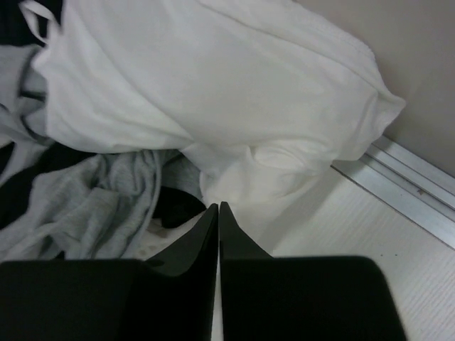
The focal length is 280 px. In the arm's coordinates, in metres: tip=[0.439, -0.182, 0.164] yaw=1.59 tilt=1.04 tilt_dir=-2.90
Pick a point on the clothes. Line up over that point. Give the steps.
Clothes: at (213, 92)
Going straight down, the gripper lands at: (248, 208)
Error right in the image ≈ -0.016 m
Error up in the image ≈ 0.081 m
Image right, in the arm's axes = (cos(yaw), sin(yaw)) = (cos(1.59), sin(1.59)) = (-0.019, 1.000)
Image up, in the arm's axes = (-sin(yaw), cos(yaw)) = (-1.000, -0.019)
Move = error right × image right + error up × image up = -0.016 × (-0.019, 1.000) + 0.081 × (-1.000, -0.019) = (-0.081, -0.018) m
Goal = tip + move = (0.439, -0.182) + (-0.081, -0.018) = (0.358, -0.200) m
Distance to move = √((-0.081)² + (-0.018)²) = 0.083 m
Lined up before moving (within 0.02 m)? 0.083 ≥ 0.02, so no
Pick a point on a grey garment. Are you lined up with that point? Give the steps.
Grey garment: at (85, 199)
Going straight down, the gripper lands at: (248, 208)
Error right in the image ≈ -0.122 m
Error up in the image ≈ 0.009 m
Image right, in the arm's axes = (cos(yaw), sin(yaw)) = (cos(1.59), sin(1.59)) = (-0.019, 1.000)
Image up, in the arm's axes = (-sin(yaw), cos(yaw)) = (-1.000, -0.019)
Move = error right × image right + error up × image up = -0.122 × (-0.019, 1.000) + 0.009 × (-1.000, -0.019) = (-0.007, -0.122) m
Goal = tip + move = (0.439, -0.182) + (-0.007, -0.122) = (0.432, -0.304) m
Distance to move = √((-0.007)² + (-0.122)²) = 0.122 m
Lined up (within 0.02 m)? 0.122 ≥ 0.02, so no
